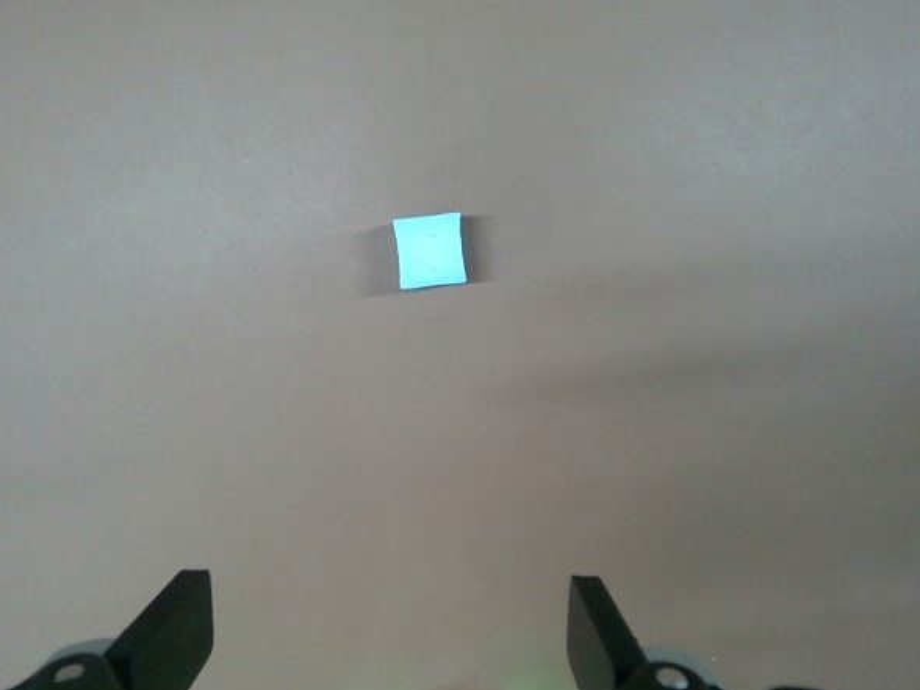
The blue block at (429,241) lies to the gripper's right.
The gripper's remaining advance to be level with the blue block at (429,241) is 38.8 centimetres.
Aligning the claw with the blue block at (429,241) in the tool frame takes 1.0 centimetres to the right and 15.3 centimetres up.
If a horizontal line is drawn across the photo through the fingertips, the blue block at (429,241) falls above it.
